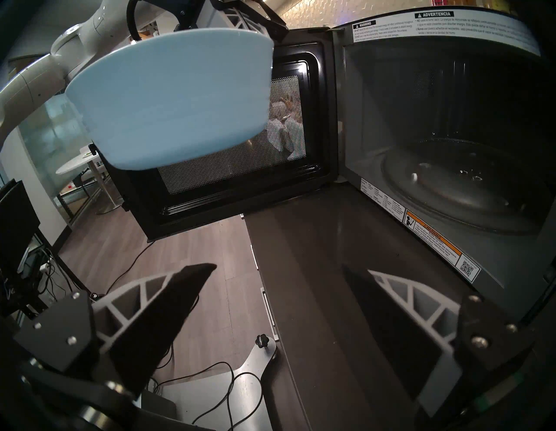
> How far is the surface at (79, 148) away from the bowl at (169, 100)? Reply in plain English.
The surface at (79, 148) and the bowl at (169, 100) sit about 417.9 centimeters from each other.
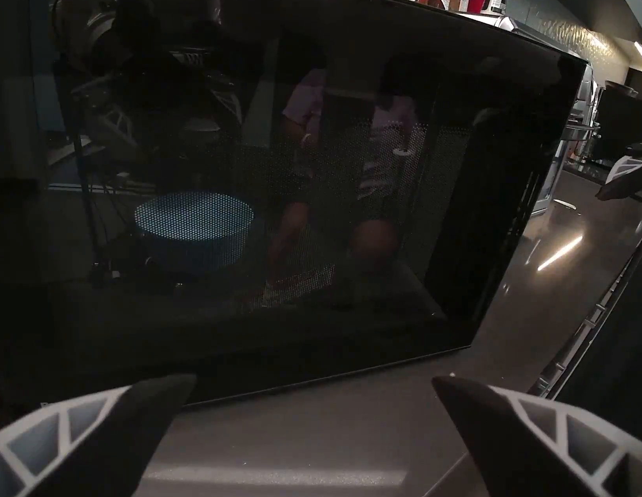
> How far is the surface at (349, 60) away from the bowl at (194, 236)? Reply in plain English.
The surface at (349, 60) and the bowl at (194, 236) sit about 13.1 centimeters from each other.
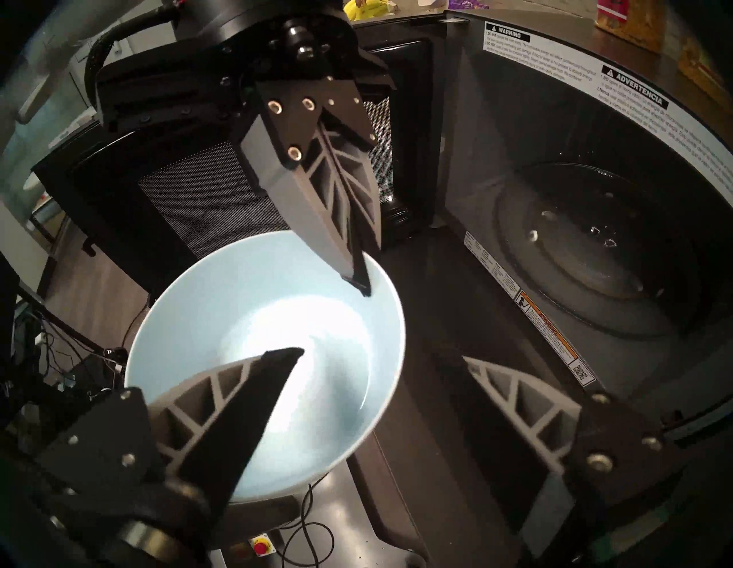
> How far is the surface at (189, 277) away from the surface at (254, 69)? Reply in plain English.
The surface at (189, 277) and the surface at (254, 69) sit about 10.2 centimeters from each other.
